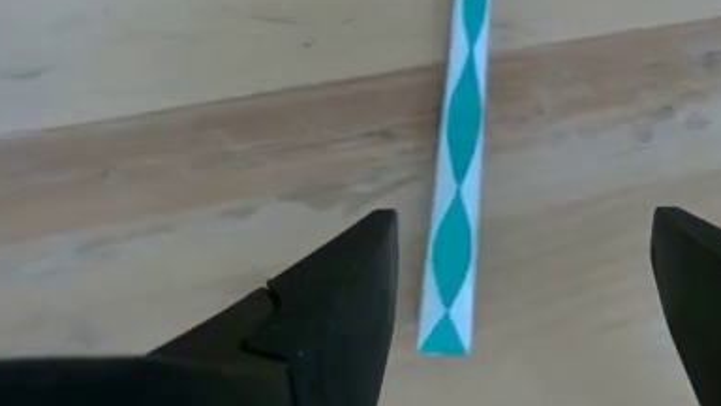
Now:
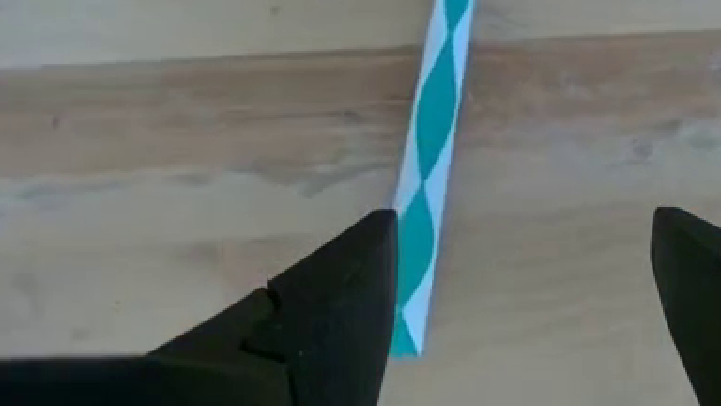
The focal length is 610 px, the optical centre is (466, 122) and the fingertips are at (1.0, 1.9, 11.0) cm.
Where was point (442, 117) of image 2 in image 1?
[469, 127]
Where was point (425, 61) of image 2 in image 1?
[450, 76]
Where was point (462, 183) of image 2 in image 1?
[491, 186]
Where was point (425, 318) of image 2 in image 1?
[470, 317]
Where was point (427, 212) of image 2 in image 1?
[464, 216]
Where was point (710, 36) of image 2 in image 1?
[692, 27]
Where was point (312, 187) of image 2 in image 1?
[352, 206]
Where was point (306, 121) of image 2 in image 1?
[342, 145]
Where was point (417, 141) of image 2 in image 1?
[450, 152]
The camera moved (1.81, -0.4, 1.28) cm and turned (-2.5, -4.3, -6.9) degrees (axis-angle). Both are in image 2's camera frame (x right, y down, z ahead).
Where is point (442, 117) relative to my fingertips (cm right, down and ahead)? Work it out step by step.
Same point in image 1: (469, 127)
Lens distortion: small
Corrected for the turn = (469, 127) rotated by (2.5, 4.3, 6.9) degrees = (516, 103)
Disparity in x = 516 − 442 = 74 px
Pixels from centre = 516 − 466 = 50 px
Depth = (focal length × move right − pixels from centre × move ahead) / disparity = (610 × 1.81 − 50 × 1.28) / 74 = (1104.1 − 64) / 74 = 1040.1 / 74 = 14.1 cm
Right of the camera = (x − centre x) × depth / focal length = (442 − 466) × 14.1 / 610 = -0.6 cm
Down from the camera = (y − centre y) × depth / focal length = (117 − 122) × 14.1 / 610 = -0.1 cm
Offset = (right, down, depth) − fingertips = (-0.6, -0.1, 14.1) − (1.0, 1.9, 11.0) = (-1.6, -2.0, 3.1) cm
Is that point where the fingertips would close? no
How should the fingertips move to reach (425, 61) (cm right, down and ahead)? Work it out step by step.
Same point in image 1: (450, 76)
Lens distortion: small
Corrected for the turn = (450, 76) rotated by (2.5, 4.3, 6.9) degrees = (503, 50)
Disparity in x = 503 − 425 = 78 px
Pixels from centre = 503 − 466 = 37 px
Depth = (focal length × move right − pixels from centre × move ahead) / disparity = (610 × 1.81 − 37 × 1.28) / 78 = (1104.1 − 47.36) / 78 = 1056.74 / 78 = 13.5 cm
Right of the camera = (x − centre x) × depth / focal length = (425 − 466) × 13.5 / 610 = -0.9 cm
Down from the camera = (y − centre y) × depth / focal length = (61 − 122) × 13.5 / 610 = -1.4 cm
Offset = (right, down, depth) − fingertips = (-0.9, -1.4, 13.5) − (1.0, 1.9, 11.0) = (-1.9, -3.3, 2.5) cm
Is that point where the fingertips would close? no
